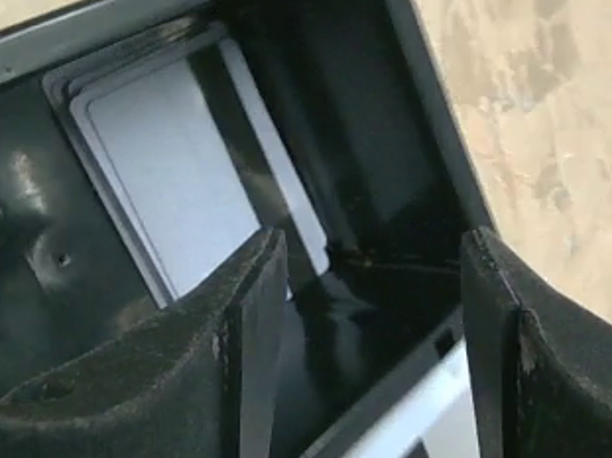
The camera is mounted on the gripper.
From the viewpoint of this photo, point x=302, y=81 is 24 cm away.
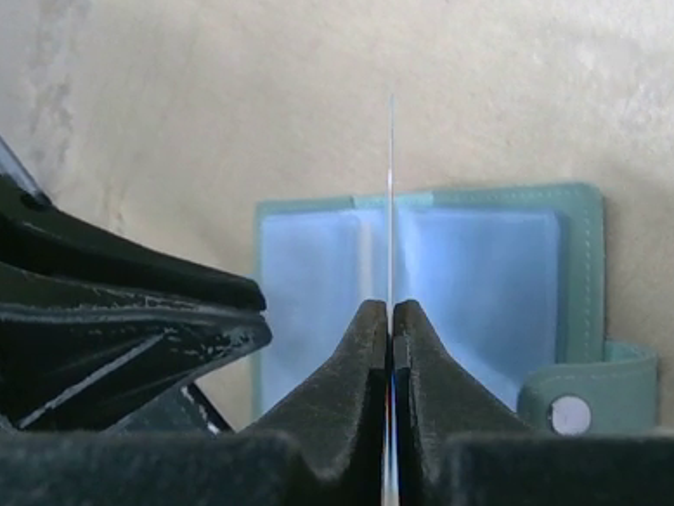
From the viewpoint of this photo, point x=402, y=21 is 23 cm away.
